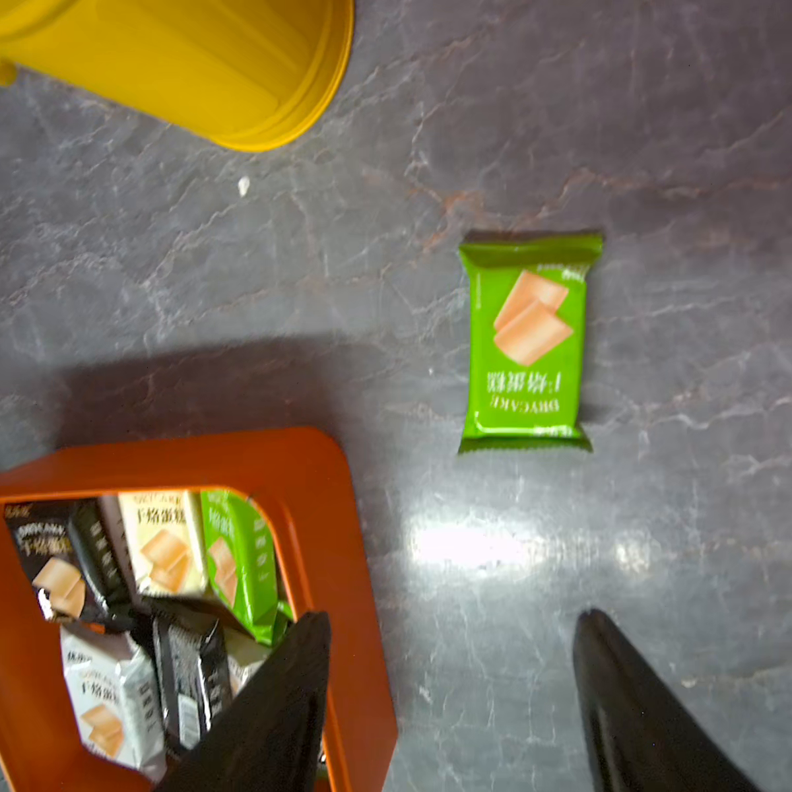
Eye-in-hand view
For a robot that picked up the green packet @ column 527, row 276, which way would it carry it to reach the black packet @ column 192, row 664, left or right in the frame? Answer in JSON.
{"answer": "left"}
Relative to the green packet @ column 527, row 276, is the black packet @ column 192, row 664 up or down in the image? Answer in JSON.
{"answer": "down"}
If the gripper travels 90 millimetres the way it's pointing, do its fingertips pass the point level with the black packet @ column 192, row 664? Answer in JSON.
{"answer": true}
